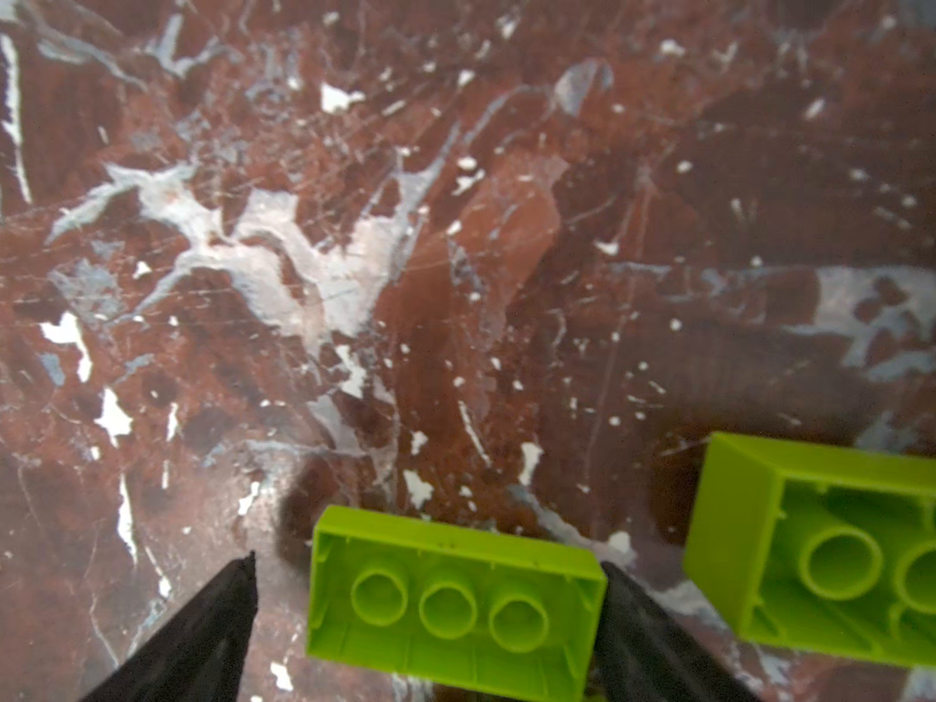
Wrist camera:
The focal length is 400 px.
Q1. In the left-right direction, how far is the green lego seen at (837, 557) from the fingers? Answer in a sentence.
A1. Lining my fingers up with the green lego seen at (837, 557) takes a sideways move of 8.1cm to the right.

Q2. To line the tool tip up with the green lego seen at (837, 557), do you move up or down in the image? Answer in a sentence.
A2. Going by the hand-eye camera, the hand must shift toward the green lego seen at (837, 557) up.

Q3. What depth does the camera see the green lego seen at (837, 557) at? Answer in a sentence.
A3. Along the camera's viewing axis, the green lego seen at (837, 557) is 7.5cm out.

